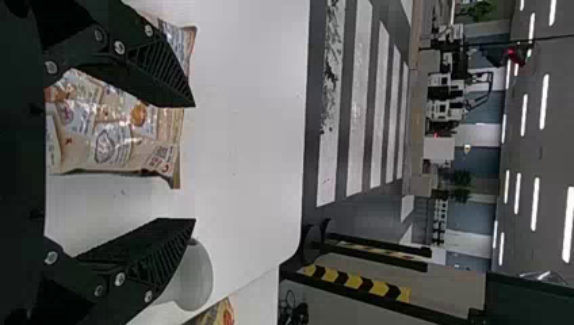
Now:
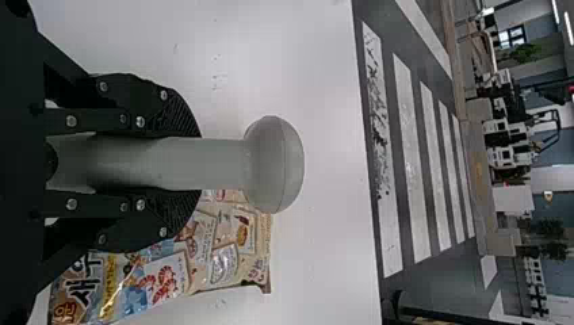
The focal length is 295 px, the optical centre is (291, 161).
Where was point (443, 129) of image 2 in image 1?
[393, 75]
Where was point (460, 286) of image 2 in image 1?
[381, 219]
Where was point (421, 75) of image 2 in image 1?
[383, 16]
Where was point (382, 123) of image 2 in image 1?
[336, 59]
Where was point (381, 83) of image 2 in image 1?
[341, 14]
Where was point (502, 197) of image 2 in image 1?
[431, 146]
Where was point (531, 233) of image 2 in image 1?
[446, 180]
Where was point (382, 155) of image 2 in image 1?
[331, 91]
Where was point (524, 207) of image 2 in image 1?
[446, 157]
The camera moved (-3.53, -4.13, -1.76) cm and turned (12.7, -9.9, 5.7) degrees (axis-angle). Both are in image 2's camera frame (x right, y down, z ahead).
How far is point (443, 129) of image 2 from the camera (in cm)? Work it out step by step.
In image 1: (393, 75)
Lens distortion: small
Without the rotation = (393, 75) rotated by (-12.7, 9.9, -5.7) degrees = (442, 127)
Disparity in y = 127 − 129 = -2 px, too small to triangulate
Estimated depth ≈ 462.1 cm
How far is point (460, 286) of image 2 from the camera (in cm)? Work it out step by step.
In image 1: (381, 219)
Lens distortion: small
Without the rotation = (381, 219) rotated by (-12.7, 9.9, -5.7) degrees = (460, 285)
Disparity in y = 285 − 286 = -1 px, too small to triangulate
Estimated depth ≈ 411.6 cm
